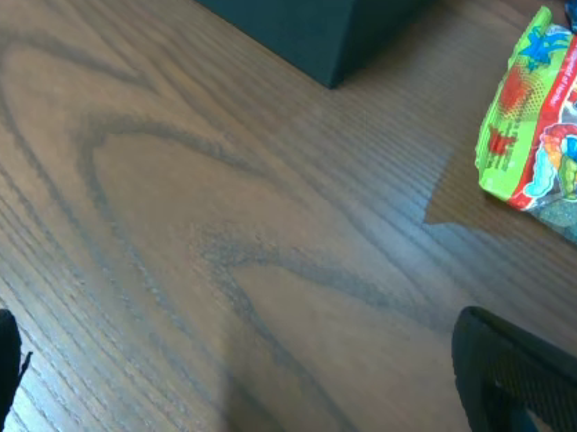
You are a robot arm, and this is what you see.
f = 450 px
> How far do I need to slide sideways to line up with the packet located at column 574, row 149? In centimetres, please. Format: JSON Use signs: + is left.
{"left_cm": -15.9}
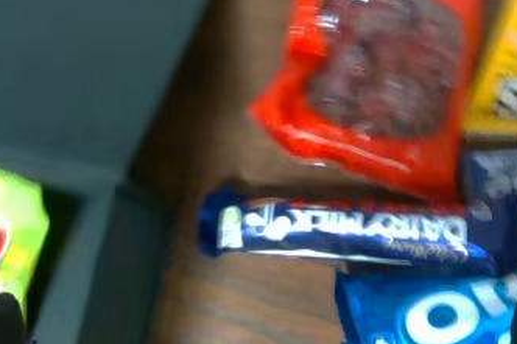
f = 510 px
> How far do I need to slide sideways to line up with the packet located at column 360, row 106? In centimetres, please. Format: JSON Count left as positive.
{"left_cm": -4.6}
